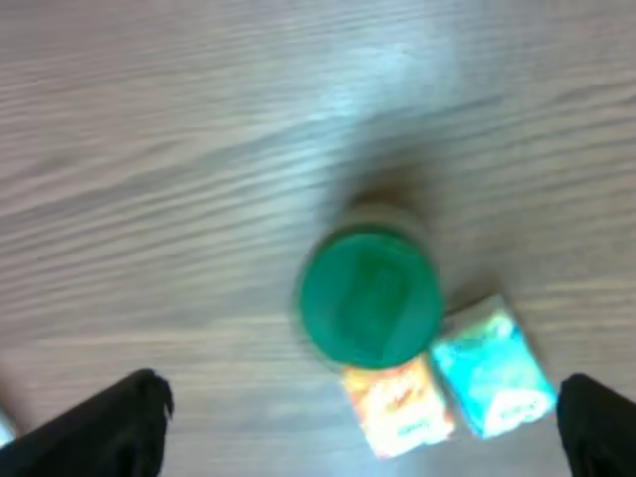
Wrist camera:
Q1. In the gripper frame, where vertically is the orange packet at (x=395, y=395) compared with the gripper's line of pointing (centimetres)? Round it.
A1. Down 12 cm

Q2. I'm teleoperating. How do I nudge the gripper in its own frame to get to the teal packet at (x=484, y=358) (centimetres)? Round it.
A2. Right 6 cm, down 9 cm and forward 12 cm

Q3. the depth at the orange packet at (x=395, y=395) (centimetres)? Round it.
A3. Around 25 cm

